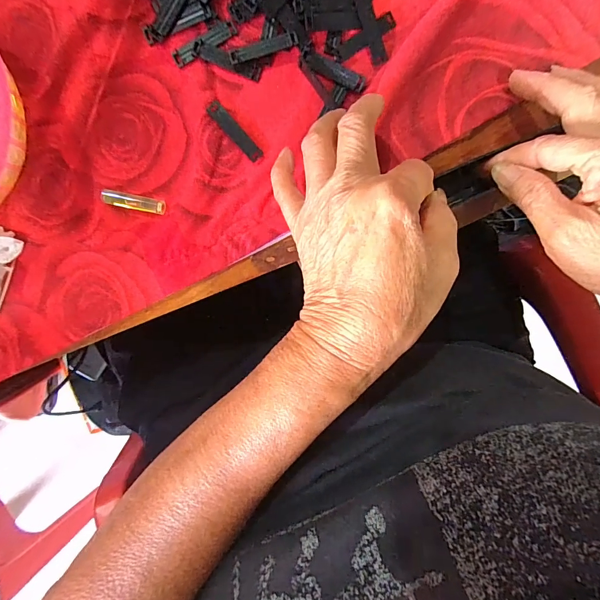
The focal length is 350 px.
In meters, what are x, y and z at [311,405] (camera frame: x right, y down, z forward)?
(0.005, 0.052, 0.173)

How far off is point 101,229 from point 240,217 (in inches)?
3.88

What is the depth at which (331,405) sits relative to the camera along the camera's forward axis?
0.574 feet

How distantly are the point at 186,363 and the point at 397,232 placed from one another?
0.907ft

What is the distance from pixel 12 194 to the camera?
237mm

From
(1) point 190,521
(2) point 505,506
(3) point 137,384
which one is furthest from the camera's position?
(3) point 137,384

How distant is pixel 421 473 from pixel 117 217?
0.815ft

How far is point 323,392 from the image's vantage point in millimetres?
173

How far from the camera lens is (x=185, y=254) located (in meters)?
0.25

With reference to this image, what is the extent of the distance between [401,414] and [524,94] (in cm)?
22.4

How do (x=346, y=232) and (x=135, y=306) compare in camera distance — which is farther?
(x=135, y=306)

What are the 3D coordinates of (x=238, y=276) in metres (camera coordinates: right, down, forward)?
(-0.045, -0.017, 0.260)

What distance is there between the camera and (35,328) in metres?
0.25

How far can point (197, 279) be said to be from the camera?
258 mm

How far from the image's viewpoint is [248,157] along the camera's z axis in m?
0.25

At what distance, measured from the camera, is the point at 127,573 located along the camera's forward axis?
0.17 metres

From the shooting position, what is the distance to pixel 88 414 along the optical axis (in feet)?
2.04

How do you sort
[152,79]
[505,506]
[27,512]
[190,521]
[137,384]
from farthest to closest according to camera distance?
[27,512] > [137,384] > [152,79] > [190,521] > [505,506]

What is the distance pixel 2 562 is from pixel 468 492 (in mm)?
637

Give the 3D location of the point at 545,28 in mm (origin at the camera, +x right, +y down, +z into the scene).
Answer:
(171, -189, 246)

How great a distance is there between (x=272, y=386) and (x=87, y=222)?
0.590ft

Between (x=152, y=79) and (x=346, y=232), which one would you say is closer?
(x=346, y=232)

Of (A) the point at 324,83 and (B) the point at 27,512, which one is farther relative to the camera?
(B) the point at 27,512
